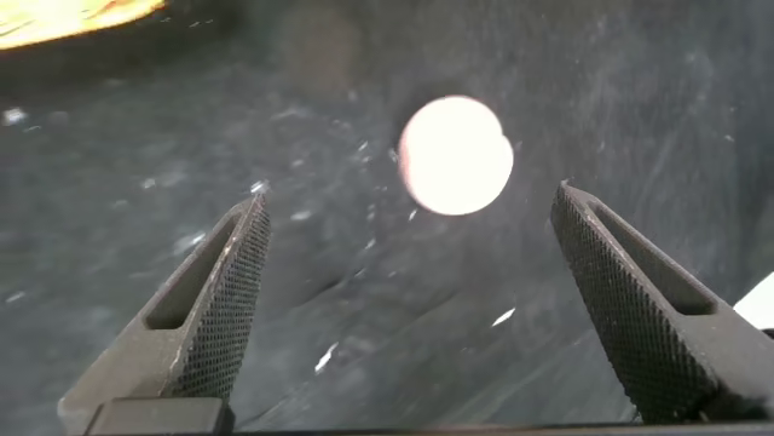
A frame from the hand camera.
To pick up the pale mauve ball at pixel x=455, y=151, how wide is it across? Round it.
About 7 centimeters.
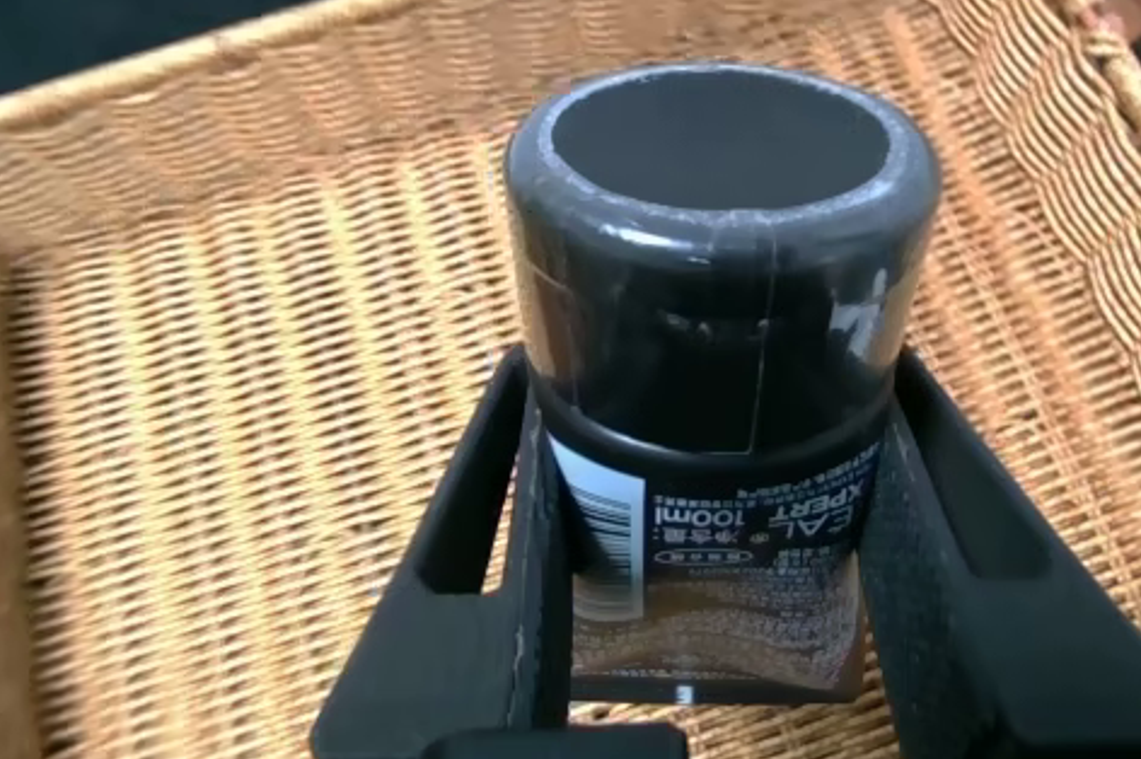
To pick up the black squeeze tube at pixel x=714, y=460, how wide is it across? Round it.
About 4 centimeters.
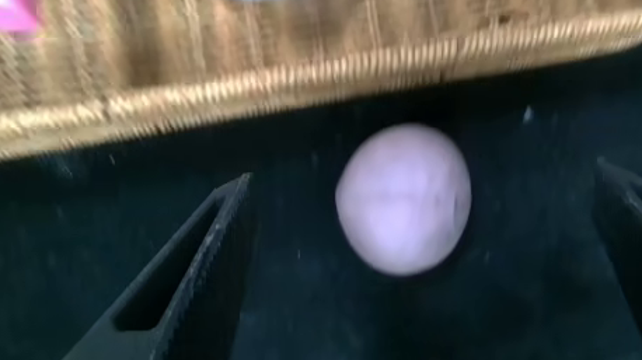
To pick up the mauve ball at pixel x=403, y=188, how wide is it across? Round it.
About 6 centimeters.
